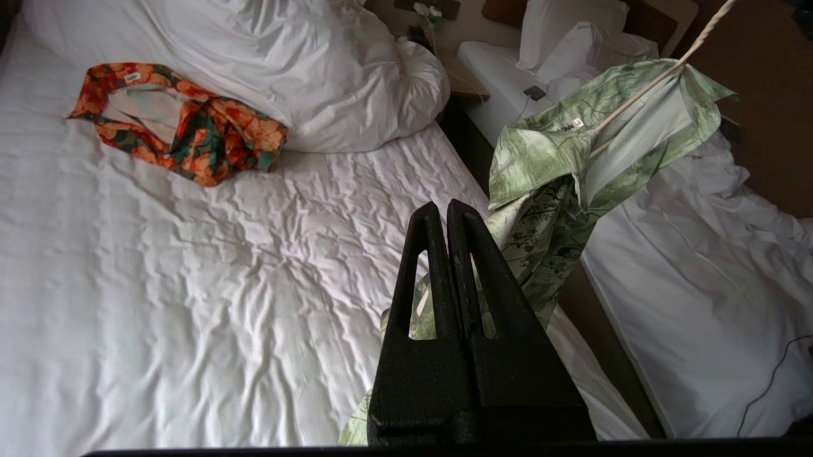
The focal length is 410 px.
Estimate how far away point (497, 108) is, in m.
1.92
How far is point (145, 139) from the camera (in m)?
0.90
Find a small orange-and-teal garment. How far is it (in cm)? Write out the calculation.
Location: (181, 127)
Edges: (84, 81), (273, 169)
Size in pixels = √((273 − 84)² + (169 − 81)²) = 208 px
Actual size ≈ 45.1 cm
Depth = focal length × actual size ÷ size in pixels = 410 × 45.1 ÷ 208 = 88.9 cm
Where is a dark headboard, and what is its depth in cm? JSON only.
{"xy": [653, 23], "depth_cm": 232.8}
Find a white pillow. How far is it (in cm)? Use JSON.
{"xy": [306, 58], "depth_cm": 99.1}
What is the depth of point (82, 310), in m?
0.65
